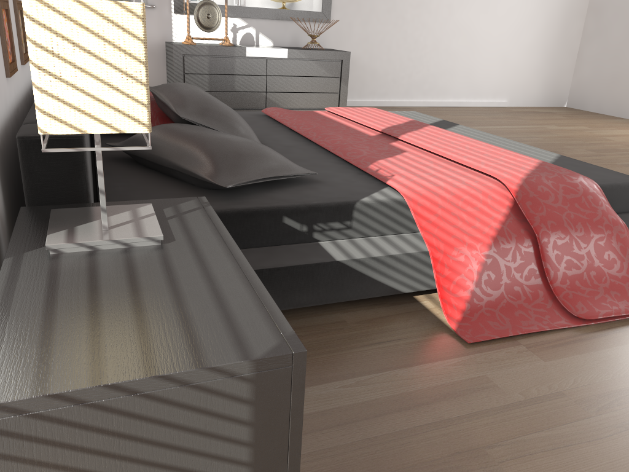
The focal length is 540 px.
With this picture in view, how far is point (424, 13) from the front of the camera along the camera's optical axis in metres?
6.06

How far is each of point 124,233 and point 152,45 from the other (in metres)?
4.68

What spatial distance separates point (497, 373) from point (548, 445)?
0.26 metres

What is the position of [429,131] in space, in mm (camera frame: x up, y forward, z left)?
(528, 2746, -577)

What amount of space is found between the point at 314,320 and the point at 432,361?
37 centimetres

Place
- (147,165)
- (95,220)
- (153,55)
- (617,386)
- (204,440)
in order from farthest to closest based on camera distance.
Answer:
1. (153,55)
2. (147,165)
3. (617,386)
4. (95,220)
5. (204,440)

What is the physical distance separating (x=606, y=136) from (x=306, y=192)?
14.5 feet

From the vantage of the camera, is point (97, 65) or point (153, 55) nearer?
point (97, 65)

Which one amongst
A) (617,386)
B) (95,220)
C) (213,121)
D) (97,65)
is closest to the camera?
(97,65)

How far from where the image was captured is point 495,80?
672 centimetres

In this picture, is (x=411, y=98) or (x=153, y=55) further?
(x=411, y=98)

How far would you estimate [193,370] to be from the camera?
669mm

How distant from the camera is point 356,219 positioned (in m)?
1.75

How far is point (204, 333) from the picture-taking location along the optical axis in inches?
29.4

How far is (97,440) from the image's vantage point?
0.65 m

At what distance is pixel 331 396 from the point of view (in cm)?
130

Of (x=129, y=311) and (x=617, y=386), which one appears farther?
(x=617, y=386)

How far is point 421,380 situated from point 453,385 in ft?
0.26

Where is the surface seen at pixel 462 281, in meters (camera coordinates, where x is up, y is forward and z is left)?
(-0.14, 1.69, -0.46)

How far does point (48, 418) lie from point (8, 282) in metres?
0.32

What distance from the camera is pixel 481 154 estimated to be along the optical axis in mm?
2282

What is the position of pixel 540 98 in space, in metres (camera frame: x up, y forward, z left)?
(1.79, 7.07, -2.94)

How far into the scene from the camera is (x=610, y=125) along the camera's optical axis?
5855mm
